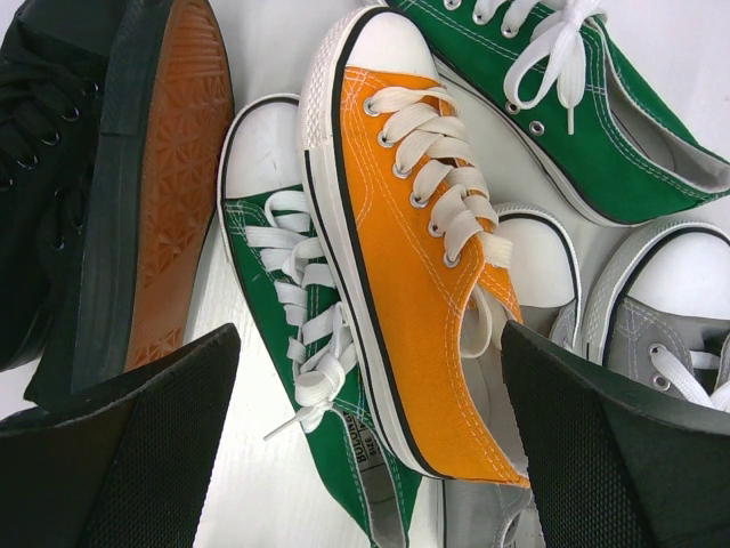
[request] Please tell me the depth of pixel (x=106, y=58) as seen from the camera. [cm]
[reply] around 23.2cm
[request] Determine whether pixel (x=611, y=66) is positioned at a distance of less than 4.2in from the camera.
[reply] no
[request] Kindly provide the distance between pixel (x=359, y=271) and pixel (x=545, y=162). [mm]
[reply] around 138mm
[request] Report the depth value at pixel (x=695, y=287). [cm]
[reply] around 24.9cm
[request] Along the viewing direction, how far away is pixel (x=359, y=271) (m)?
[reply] around 0.212m
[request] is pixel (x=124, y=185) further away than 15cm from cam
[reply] yes
